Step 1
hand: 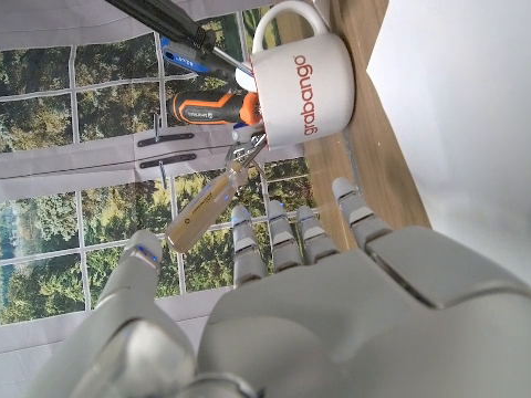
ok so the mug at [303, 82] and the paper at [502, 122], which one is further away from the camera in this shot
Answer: the mug
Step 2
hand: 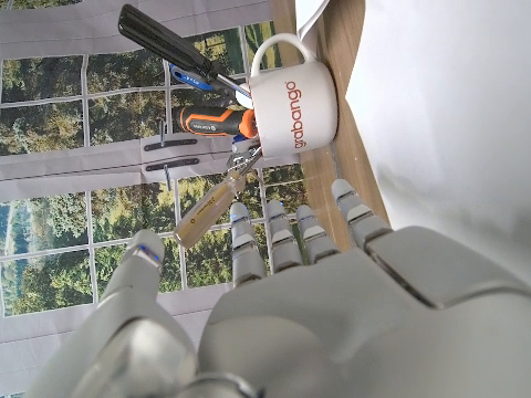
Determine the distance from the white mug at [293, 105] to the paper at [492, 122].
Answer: 18.3 cm
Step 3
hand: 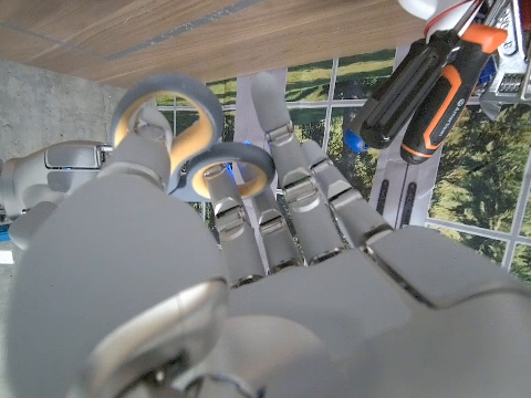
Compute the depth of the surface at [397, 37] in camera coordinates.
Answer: 45.0 cm
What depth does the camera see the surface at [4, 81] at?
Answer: 56.0 cm
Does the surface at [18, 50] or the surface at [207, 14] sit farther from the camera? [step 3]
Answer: the surface at [18, 50]
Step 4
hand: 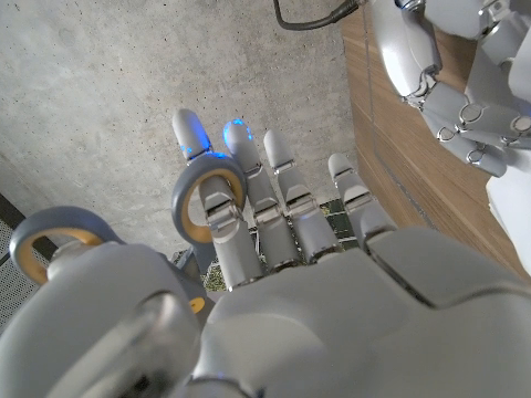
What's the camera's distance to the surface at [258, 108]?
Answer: 88.7 cm
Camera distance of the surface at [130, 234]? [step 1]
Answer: 50.5 cm
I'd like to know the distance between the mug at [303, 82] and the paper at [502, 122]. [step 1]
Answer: 15.0 cm
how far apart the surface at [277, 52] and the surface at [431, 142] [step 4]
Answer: 56.7 cm
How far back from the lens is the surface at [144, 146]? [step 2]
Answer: 57.1 cm
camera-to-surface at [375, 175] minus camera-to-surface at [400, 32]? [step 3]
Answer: 7.7 cm
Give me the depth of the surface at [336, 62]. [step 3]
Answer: 55.2 cm
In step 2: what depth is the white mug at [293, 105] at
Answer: 26.2 cm
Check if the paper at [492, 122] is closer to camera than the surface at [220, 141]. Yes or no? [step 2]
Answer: yes
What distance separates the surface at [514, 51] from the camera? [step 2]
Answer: 8.8 cm
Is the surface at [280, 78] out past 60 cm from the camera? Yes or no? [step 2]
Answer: no
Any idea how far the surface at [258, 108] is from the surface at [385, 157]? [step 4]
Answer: 45.6 cm
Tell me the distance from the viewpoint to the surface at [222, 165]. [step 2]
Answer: 57.0 cm
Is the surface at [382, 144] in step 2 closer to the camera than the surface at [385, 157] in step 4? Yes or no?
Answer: yes
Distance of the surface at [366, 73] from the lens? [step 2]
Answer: 19.3 cm
